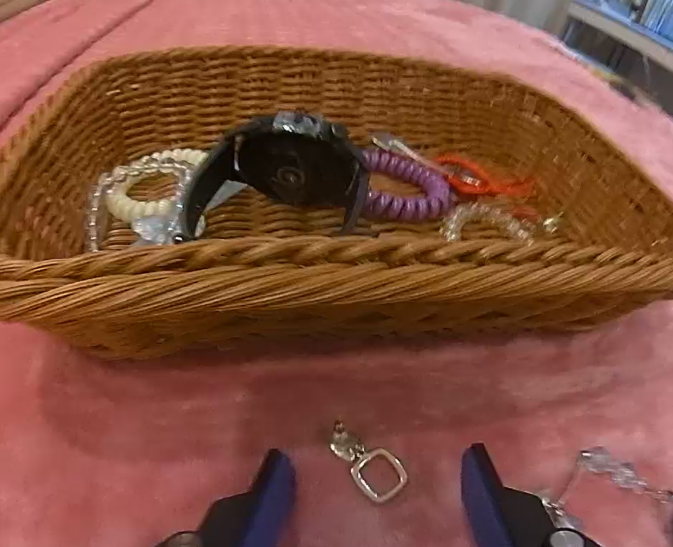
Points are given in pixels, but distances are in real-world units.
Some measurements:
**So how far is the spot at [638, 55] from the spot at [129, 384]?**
The 3D distance between the spot at [638, 55] and the spot at [129, 384] comes to 248.3 centimetres.

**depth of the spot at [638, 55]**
Measured from the camera, the spot at [638, 55] is 166.7 centimetres away.

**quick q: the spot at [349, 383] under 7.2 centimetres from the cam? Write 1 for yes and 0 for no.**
0

